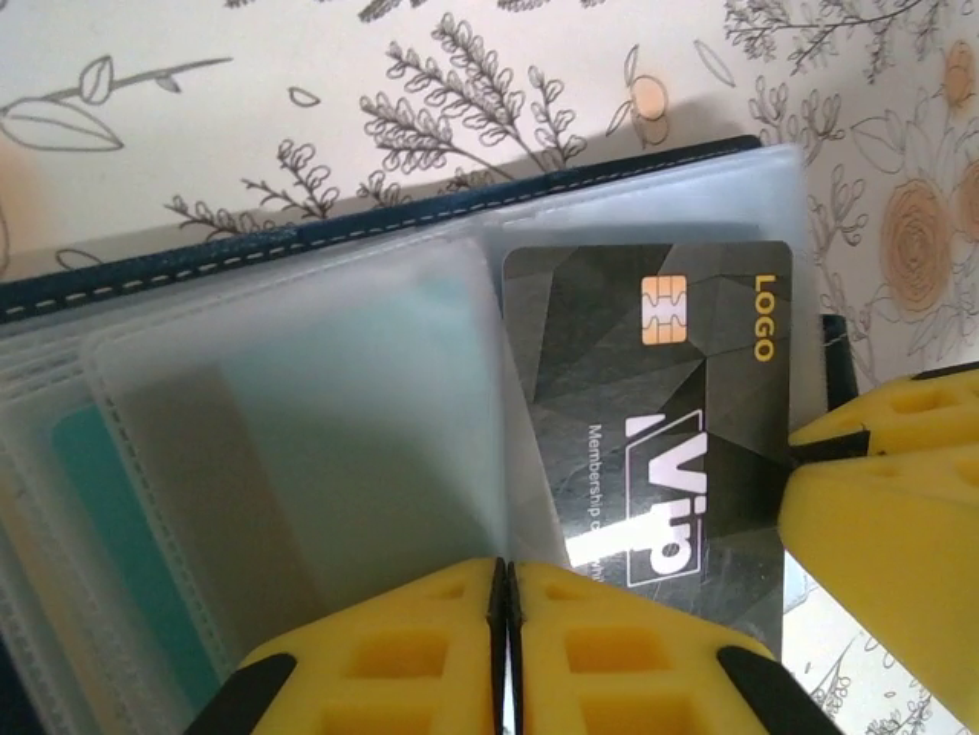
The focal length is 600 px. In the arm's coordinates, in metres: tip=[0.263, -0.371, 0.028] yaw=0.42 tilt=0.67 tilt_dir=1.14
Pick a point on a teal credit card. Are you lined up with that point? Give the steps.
Teal credit card: at (117, 521)
Spot straight below the gripper: (473, 565)
Offset right in the picture: about -0.052 m
Offset up in the picture: about 0.017 m
Picture right, in the arm's axes = (cos(yaw), sin(yaw)) = (cos(0.42), sin(0.42)) = (0.913, 0.408)
Picture up, in the arm's axes = (-sin(yaw), cos(yaw)) = (-0.408, 0.913)
Move = offset right * picture right + offset up * picture up = -0.052 * (0.913, 0.408) + 0.017 * (-0.408, 0.913) = (-0.054, -0.006) m
New position = tip + move = (0.263, -0.371) + (-0.054, -0.006) = (0.209, -0.377) m
Length of the move = sqrt((-0.054)^2 + (-0.006)^2) = 0.054 m
Lined up (within 0.02 m)? 0.054 >= 0.02, so no
